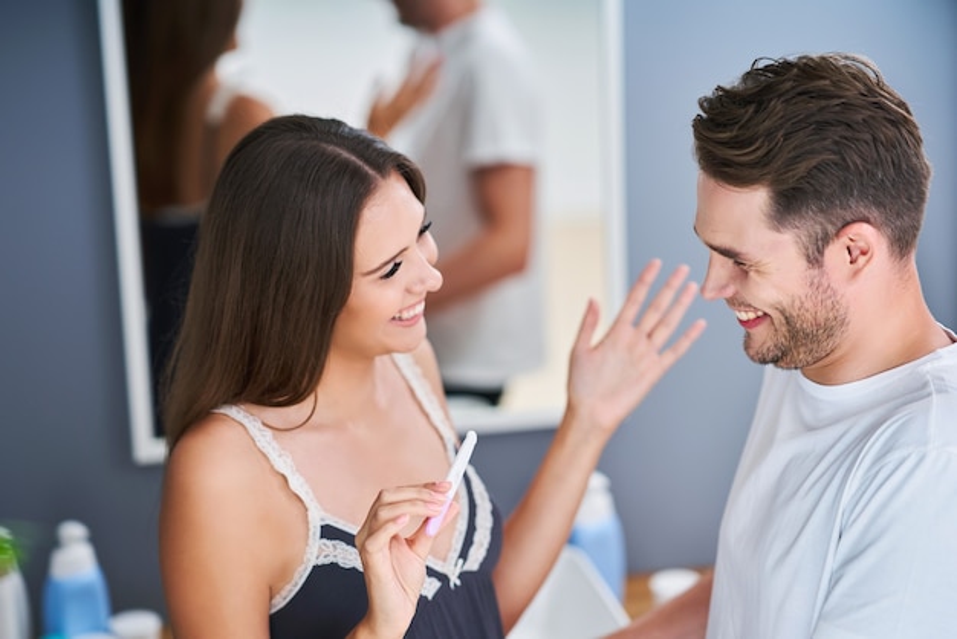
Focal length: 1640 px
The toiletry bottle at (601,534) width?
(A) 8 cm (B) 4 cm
(A) 8 cm

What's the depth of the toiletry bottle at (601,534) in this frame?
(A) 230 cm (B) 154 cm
(A) 230 cm

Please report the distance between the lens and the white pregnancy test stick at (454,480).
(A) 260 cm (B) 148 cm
(B) 148 cm

